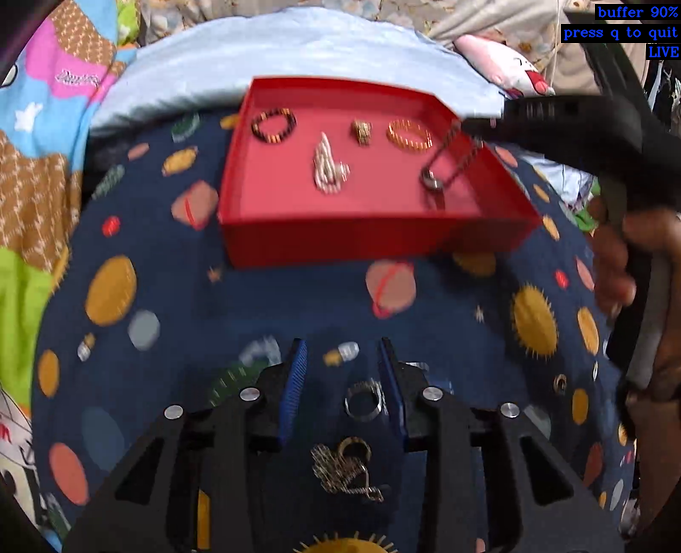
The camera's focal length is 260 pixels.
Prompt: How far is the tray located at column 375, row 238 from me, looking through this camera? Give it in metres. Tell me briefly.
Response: 0.156 meters.

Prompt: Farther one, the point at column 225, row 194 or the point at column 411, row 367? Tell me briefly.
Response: That would be the point at column 225, row 194.

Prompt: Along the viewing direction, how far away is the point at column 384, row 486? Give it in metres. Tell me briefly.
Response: Maybe 0.110 meters.

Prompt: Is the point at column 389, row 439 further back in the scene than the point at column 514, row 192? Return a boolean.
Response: false

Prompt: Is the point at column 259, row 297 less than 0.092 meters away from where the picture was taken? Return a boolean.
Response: false

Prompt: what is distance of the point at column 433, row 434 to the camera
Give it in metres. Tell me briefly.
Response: 0.062 meters, roughly.

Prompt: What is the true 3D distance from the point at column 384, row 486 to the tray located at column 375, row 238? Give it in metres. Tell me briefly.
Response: roughly 0.147 meters

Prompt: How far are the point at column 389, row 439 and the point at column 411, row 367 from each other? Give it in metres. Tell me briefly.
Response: My estimate is 0.064 meters.

